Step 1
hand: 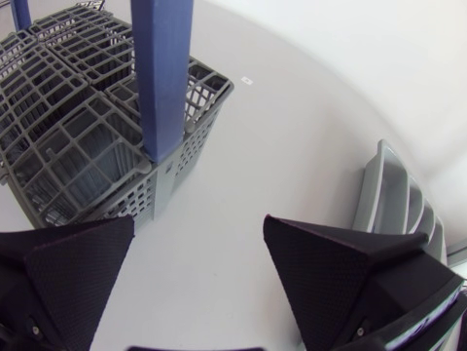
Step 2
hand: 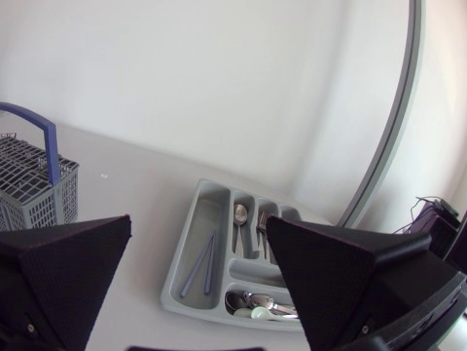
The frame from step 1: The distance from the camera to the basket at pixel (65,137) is 9 cm.
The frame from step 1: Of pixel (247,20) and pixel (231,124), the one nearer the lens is pixel (231,124).
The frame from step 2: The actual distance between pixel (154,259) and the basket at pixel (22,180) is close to 26 cm.
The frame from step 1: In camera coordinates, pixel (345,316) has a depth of 5 cm.
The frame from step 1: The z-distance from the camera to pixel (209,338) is 17 cm.
